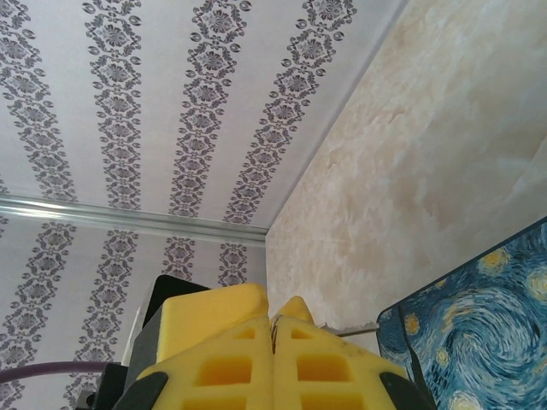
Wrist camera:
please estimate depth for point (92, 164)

66.6 cm

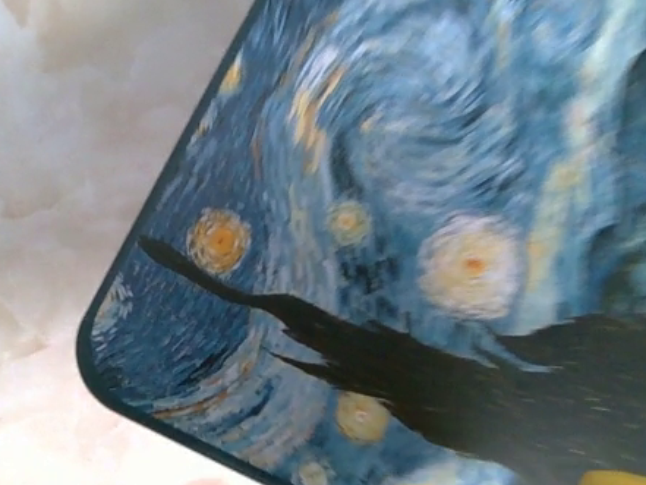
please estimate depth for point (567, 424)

12.8 cm

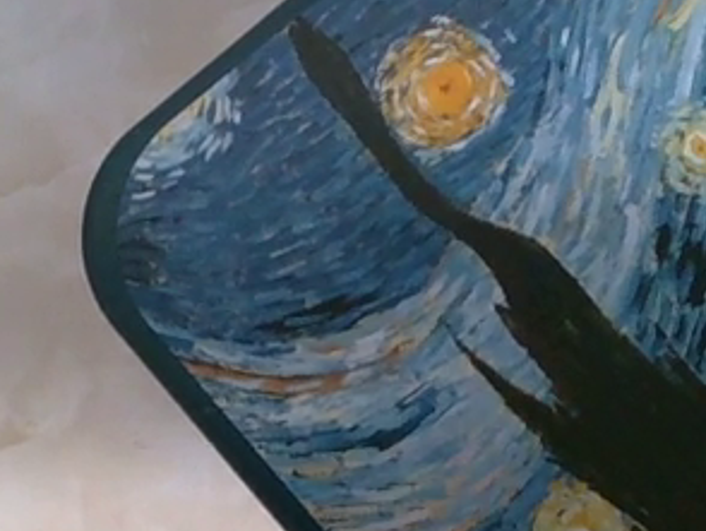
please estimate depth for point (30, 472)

16.3 cm

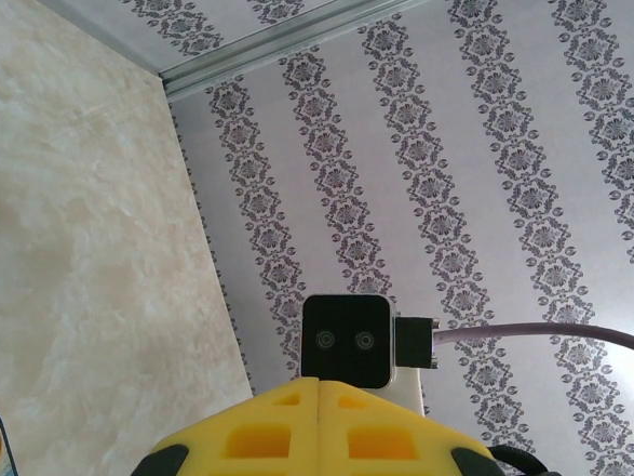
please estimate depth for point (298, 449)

6.3 cm

